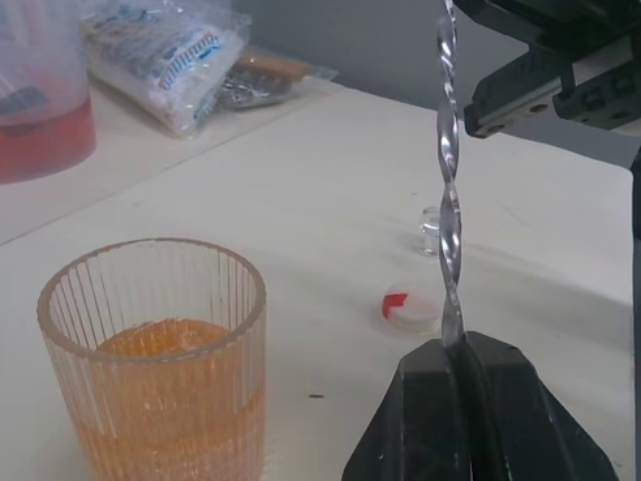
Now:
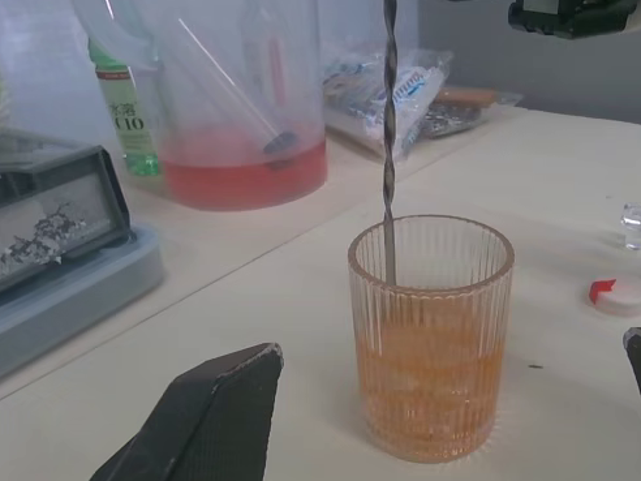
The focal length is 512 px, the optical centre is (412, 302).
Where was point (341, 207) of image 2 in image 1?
[109, 190]
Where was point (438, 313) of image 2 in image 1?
[165, 378]
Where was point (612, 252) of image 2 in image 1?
[411, 257]
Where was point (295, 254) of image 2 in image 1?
[35, 252]
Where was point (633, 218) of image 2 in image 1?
[431, 223]
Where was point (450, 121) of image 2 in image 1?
[254, 93]
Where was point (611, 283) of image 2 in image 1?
[403, 297]
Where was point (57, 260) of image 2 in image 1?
out of view
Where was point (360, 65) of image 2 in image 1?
[144, 12]
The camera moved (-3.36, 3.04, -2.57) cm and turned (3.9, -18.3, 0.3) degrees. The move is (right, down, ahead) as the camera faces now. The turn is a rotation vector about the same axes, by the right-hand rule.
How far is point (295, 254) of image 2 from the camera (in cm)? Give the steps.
In image 1: (35, 252)
Lens distortion: too large to triangulate
Depth by eye ≈ 39.0 cm
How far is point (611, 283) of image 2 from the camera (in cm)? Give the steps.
In image 1: (403, 297)
Lens distortion: small
Without the rotation = (403, 297) rotated by (-3.9, 18.3, -0.3) degrees = (572, 332)
Disparity in y = 332 - 283 = 49 px
Pixels from centre = 332 - 302 = 30 px
Depth = (focal length × move down - pixels from centre × move ahead) / disparity = (512 × 3.04 - 30 × (-2.57)) / 49 = (1556.48 - (-77.1)) / 49 = 1633.58 / 49 = 33.3 cm
